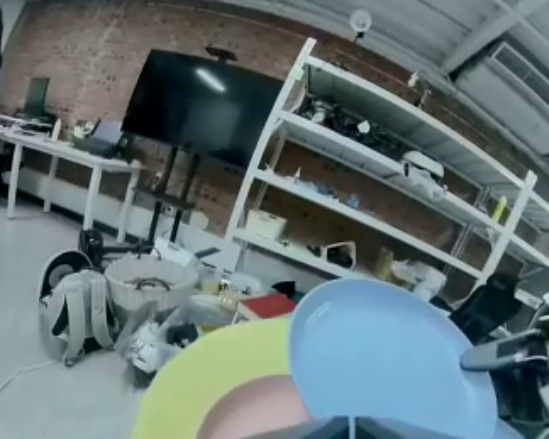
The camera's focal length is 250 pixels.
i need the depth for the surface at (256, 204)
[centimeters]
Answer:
239.1
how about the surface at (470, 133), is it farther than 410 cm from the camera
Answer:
no
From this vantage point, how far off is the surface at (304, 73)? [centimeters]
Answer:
196.3
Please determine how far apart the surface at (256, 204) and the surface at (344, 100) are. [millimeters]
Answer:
1147
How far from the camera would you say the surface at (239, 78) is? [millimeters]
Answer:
1966
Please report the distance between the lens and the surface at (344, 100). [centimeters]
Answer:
208.8
